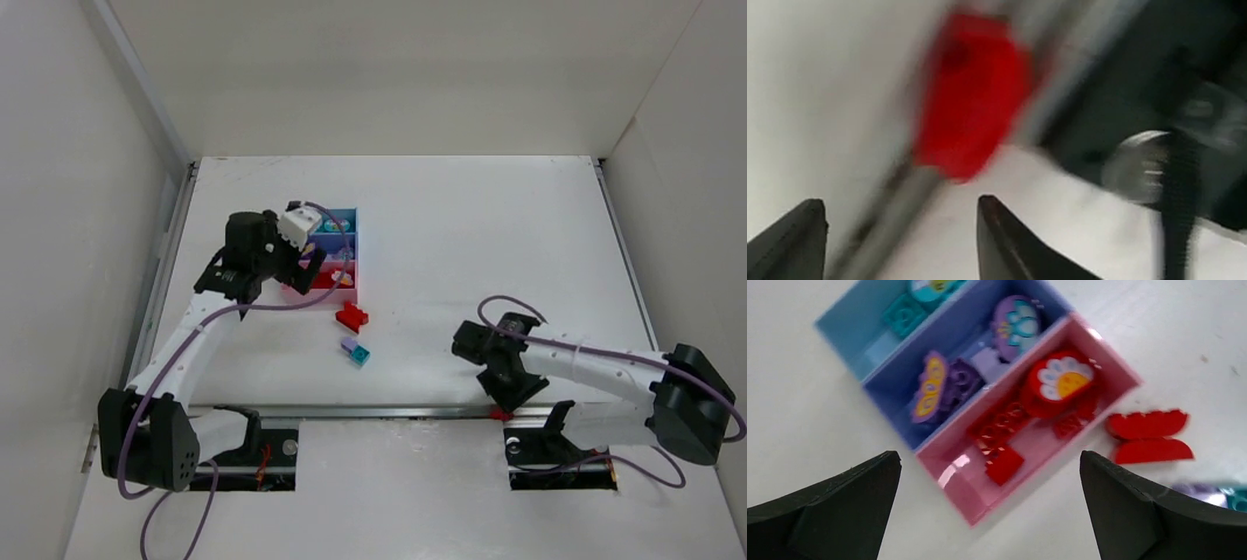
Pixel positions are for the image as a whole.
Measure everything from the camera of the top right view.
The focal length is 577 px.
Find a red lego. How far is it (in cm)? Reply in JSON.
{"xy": [969, 89], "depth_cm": 17.0}
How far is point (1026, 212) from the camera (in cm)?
19.9
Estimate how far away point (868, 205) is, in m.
0.21
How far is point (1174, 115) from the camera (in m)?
0.19
